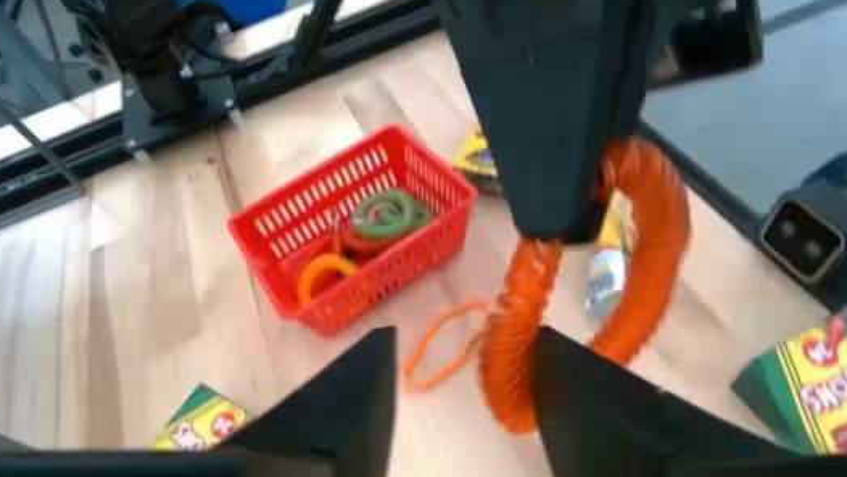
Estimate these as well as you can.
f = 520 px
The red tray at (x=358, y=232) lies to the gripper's left.
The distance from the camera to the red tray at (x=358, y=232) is 386 mm.
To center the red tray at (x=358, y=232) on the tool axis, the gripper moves 55 mm to the left and 56 mm down.
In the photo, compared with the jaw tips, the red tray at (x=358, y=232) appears higher.
